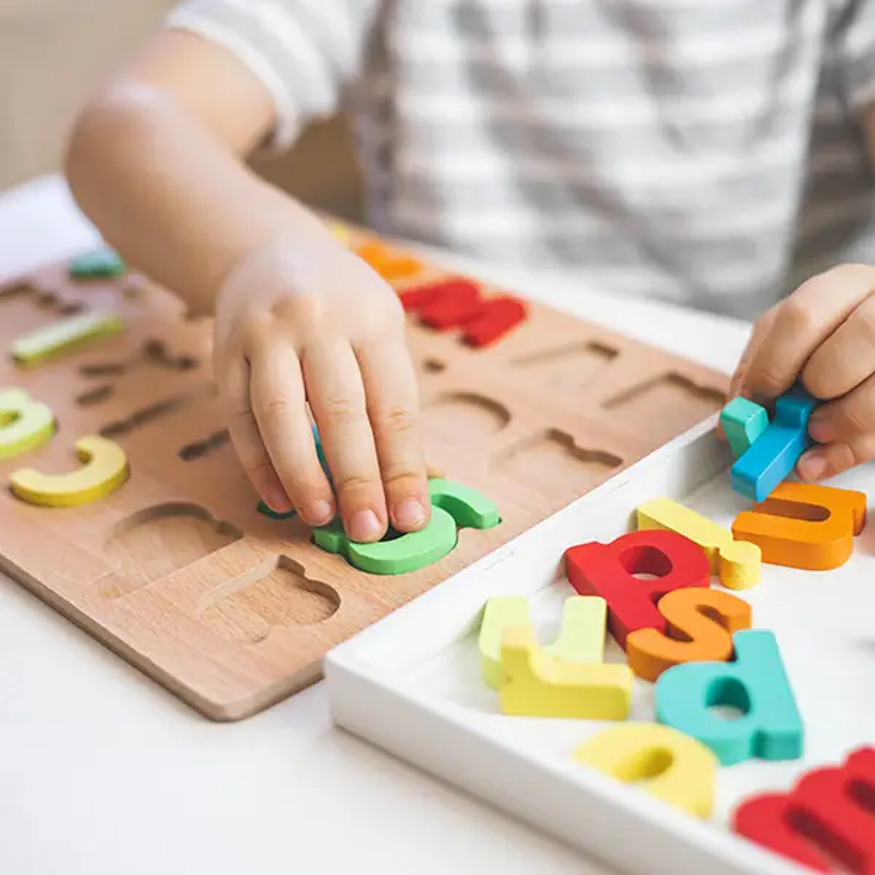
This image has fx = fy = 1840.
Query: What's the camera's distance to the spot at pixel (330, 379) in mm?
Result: 503
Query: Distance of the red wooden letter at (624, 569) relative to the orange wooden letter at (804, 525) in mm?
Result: 50
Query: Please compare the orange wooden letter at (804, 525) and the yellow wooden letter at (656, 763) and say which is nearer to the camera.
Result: yellow wooden letter
